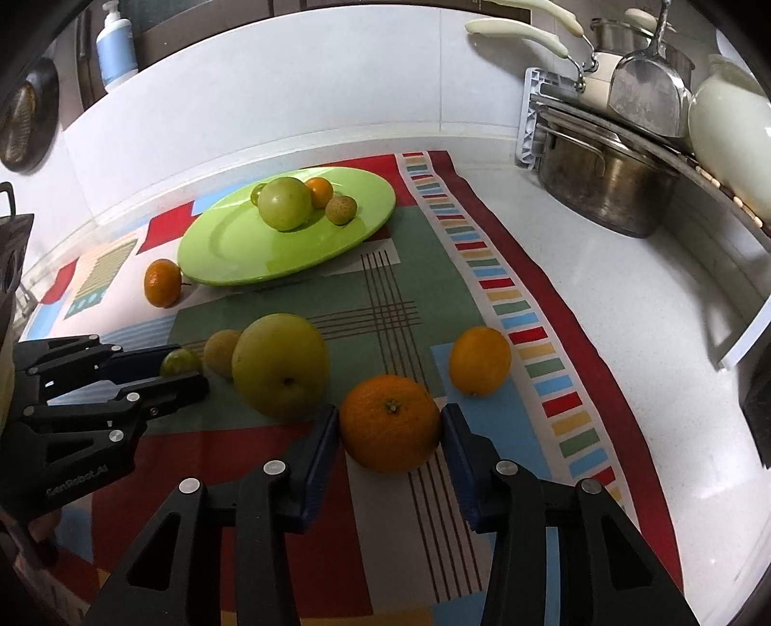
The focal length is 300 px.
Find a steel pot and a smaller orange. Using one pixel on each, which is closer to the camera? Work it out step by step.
Steel pot: pixel (604, 192), depth: about 24.1 cm
Smaller orange: pixel (479, 360), depth: about 13.4 cm
Comparison: 13.4 < 24.1
Closer: smaller orange
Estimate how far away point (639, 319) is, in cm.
18.0
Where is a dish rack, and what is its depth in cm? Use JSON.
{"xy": [530, 125], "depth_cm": 31.6}
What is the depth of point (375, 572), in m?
0.10
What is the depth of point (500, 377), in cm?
13.4
